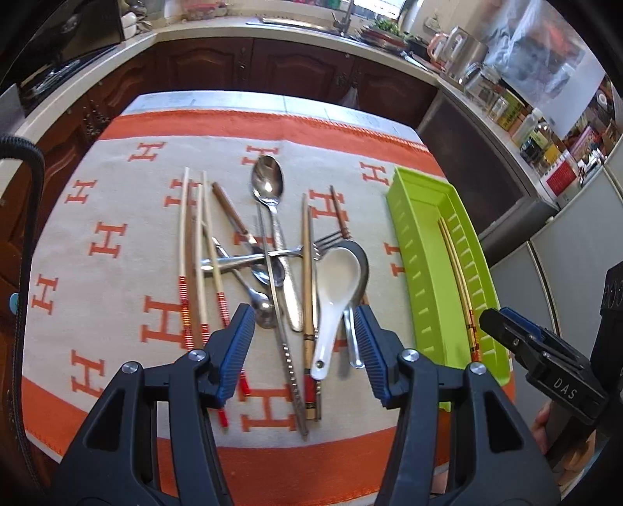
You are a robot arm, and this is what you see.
In camera coordinates, the spot at pixel (476, 217) has a depth of 24 inches.
The depth of the spot at pixel (411, 370) is 3 inches.
The straight-line distance between the spot at pixel (194, 159) and the spot at pixel (158, 352) is 9 inches.
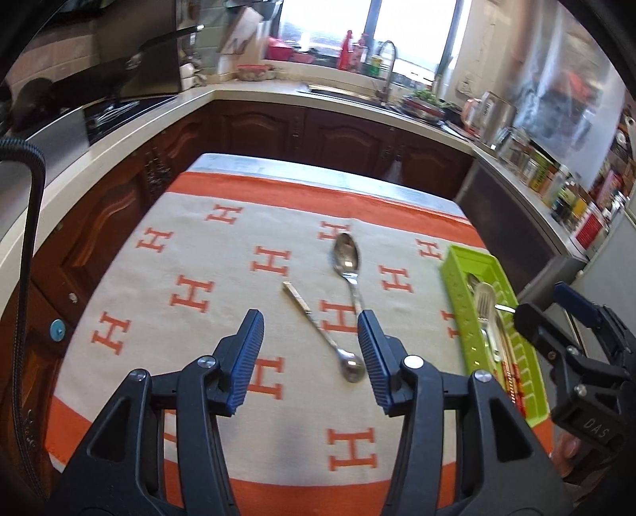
In camera coordinates, the spot at pixel (402, 216) has a depth of 18 inches.
The depth of the spot at pixel (204, 62) is 29 inches.
The straight-line distance between the spot at pixel (499, 120) and the spot at pixel (255, 274) is 48 inches.
